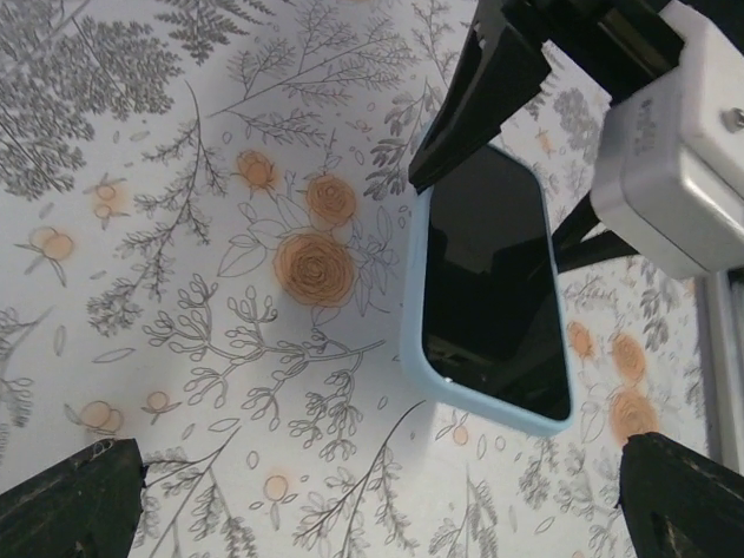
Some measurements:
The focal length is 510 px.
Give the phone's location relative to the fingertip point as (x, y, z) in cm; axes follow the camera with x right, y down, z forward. [4.2, -1.6, 9.9]
